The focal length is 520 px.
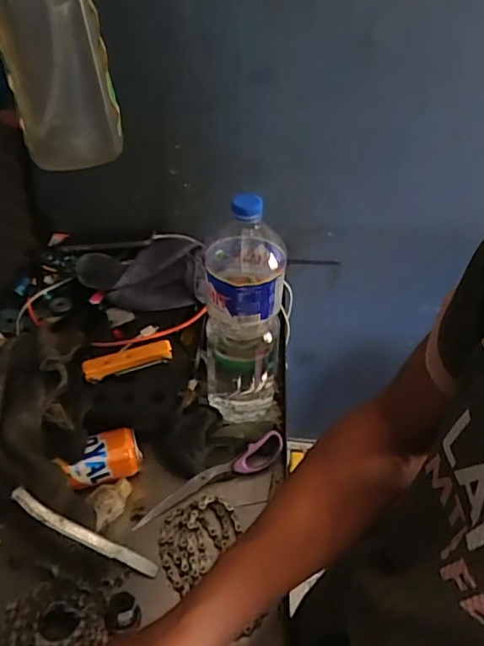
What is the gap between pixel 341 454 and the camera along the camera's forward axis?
16.82 inches

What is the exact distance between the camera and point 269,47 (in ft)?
2.429

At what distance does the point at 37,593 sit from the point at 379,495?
362 mm

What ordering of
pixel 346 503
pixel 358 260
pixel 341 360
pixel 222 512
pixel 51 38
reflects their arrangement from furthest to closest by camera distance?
pixel 341 360
pixel 358 260
pixel 222 512
pixel 346 503
pixel 51 38

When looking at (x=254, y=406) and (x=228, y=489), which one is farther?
(x=254, y=406)

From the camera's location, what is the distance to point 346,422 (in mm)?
440

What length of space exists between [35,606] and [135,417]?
0.217 m

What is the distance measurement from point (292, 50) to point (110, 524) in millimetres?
689

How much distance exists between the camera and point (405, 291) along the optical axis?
97.2cm

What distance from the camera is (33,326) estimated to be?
0.742 metres

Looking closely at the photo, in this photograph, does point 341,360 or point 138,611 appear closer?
point 138,611

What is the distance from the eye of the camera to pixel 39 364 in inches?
23.65

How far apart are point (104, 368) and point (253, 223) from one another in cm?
27.5

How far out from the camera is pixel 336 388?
1115mm

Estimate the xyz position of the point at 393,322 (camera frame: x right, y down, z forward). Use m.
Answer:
(0.298, -0.001, 1.017)

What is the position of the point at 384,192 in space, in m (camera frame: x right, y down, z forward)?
(0.236, -0.215, 0.852)

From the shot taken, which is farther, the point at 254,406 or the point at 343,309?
the point at 343,309

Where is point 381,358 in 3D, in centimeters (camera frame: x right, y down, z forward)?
(28.9, 7.4, 106.8)

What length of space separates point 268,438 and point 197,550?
15.5 cm

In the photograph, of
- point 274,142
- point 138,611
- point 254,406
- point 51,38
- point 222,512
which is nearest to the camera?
point 51,38

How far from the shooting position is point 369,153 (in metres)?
0.823

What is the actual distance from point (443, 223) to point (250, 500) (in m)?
0.574

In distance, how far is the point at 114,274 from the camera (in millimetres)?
759
